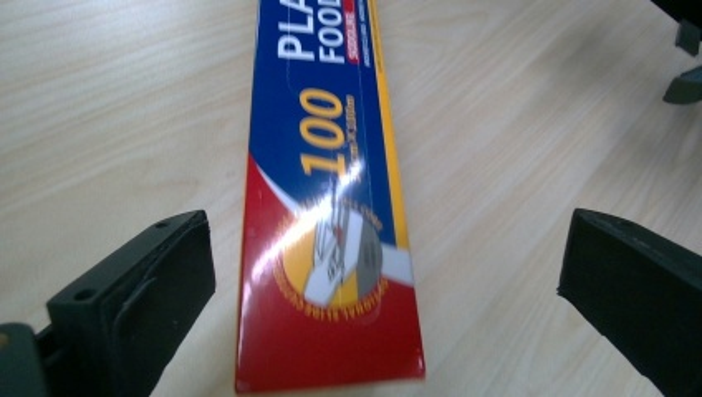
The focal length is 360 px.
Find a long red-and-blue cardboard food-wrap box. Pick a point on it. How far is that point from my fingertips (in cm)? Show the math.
Where the fingertips would meet: pixel (381, 222), depth ≈ 11.4 cm
Long red-and-blue cardboard food-wrap box: pixel (330, 320), depth ≈ 12.9 cm
Ahead = object depth − fingertip depth = 12.9 − 11.4 = 1.5 cm
Right of the fingertips ≈ -1.7 cm
Down from the fingertips ≈ 3.6 cm
Distance = √(ahead² + right² + down²) = √(1.5² + (-1.7)² + 3.6²) = 4.3 cm
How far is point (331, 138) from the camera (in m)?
0.164
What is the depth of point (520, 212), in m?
0.200
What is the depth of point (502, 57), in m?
0.251
